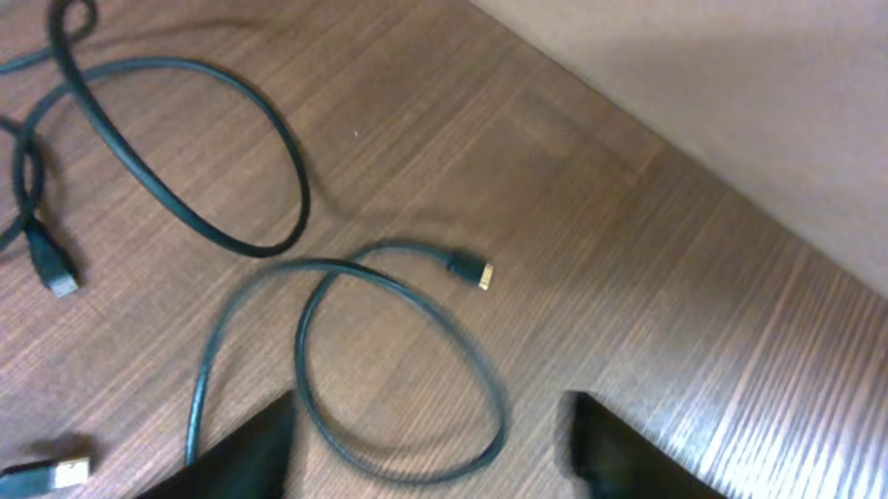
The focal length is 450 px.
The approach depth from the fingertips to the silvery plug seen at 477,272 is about 17.2 centimetres.
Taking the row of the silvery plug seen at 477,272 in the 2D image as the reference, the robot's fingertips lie below it.
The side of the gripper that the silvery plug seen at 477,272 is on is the right.
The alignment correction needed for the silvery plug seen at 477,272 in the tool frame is 2.2 centimetres to the right and 5.6 centimetres down.
